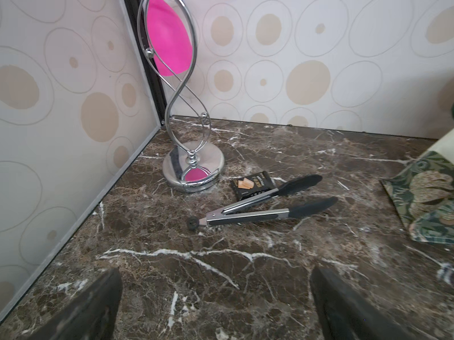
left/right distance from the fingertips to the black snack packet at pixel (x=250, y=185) Right 6.7 centimetres.
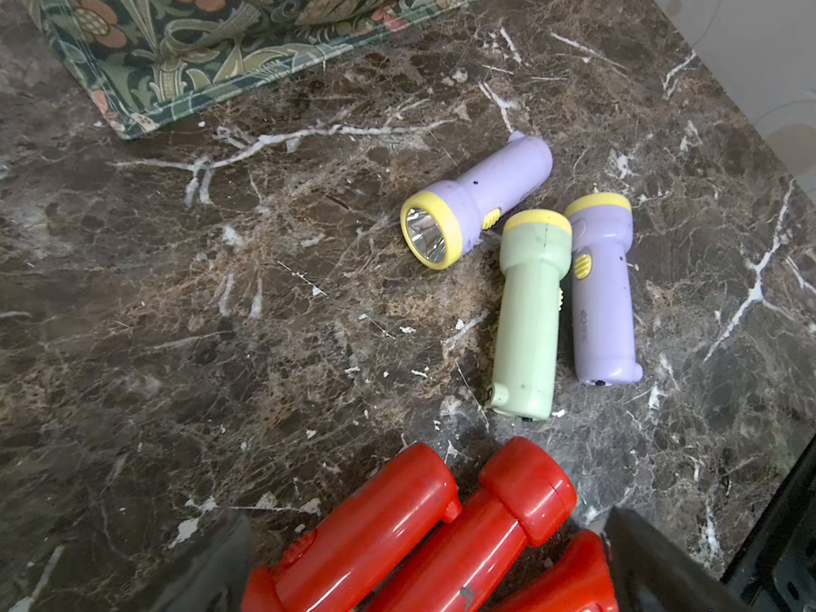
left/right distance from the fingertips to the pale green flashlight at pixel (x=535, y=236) Right 6.7 centimetres.
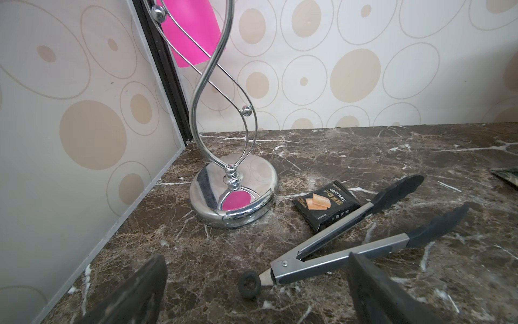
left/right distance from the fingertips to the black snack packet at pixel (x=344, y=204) Right 11.4 centimetres.
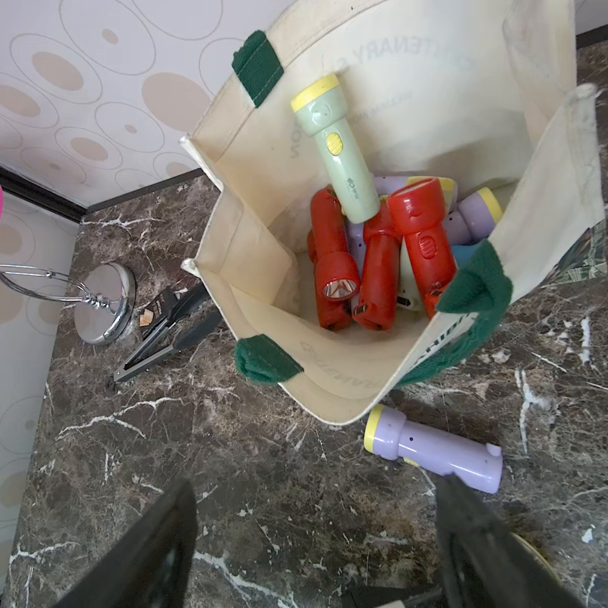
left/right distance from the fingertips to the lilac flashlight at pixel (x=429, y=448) Right 10.4 centimetres.
